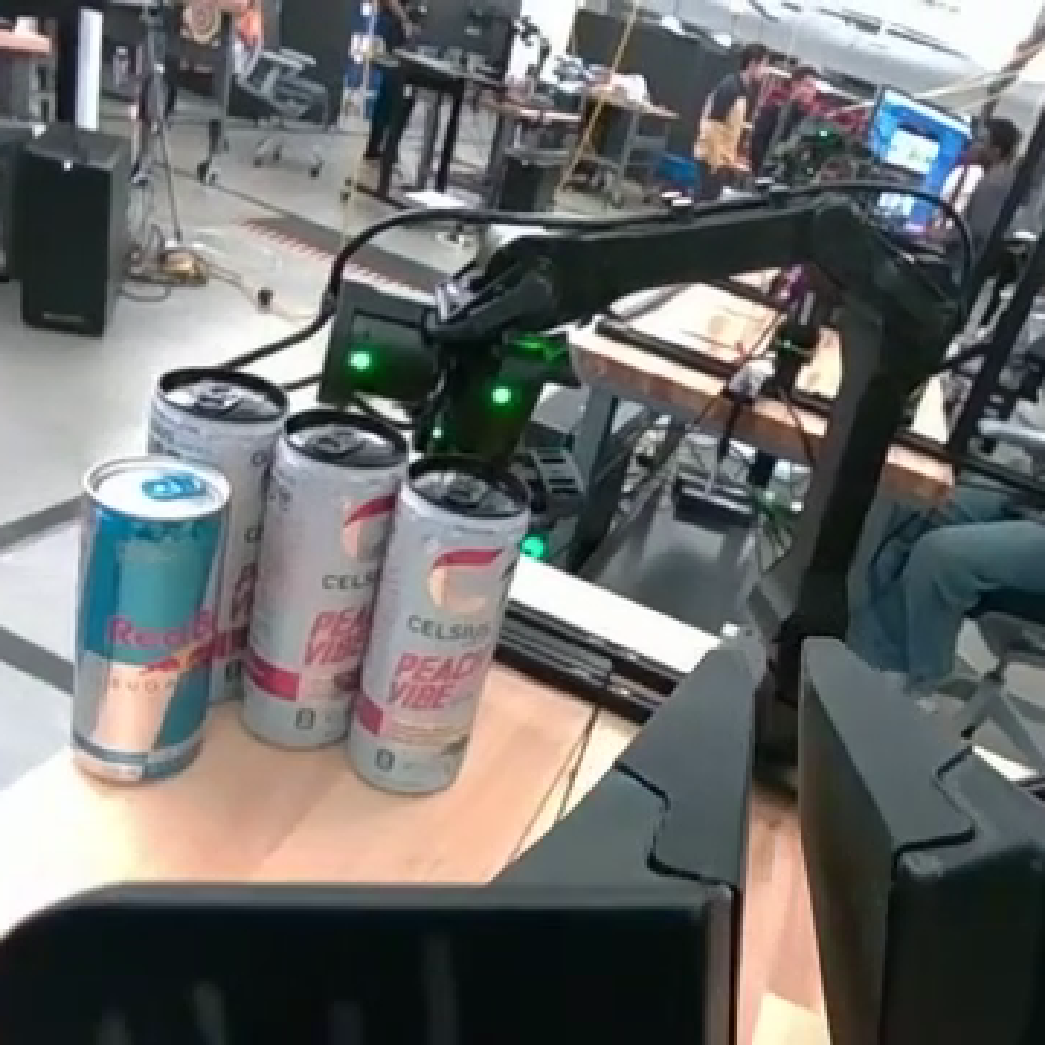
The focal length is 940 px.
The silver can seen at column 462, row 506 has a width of 5.3 cm.
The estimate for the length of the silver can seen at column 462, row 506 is 16.1 cm.
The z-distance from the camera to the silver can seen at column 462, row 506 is 39.0 cm.
